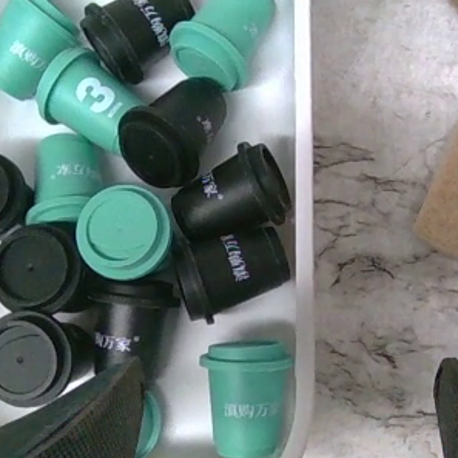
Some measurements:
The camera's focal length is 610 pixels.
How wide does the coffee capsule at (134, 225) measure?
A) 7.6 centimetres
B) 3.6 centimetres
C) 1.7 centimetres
B

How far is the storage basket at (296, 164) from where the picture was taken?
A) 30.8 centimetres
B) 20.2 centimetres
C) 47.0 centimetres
B

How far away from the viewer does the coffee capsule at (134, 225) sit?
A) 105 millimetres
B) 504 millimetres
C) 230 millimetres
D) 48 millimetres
C

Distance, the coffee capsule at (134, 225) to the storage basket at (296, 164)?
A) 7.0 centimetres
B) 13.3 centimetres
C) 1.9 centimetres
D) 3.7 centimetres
A

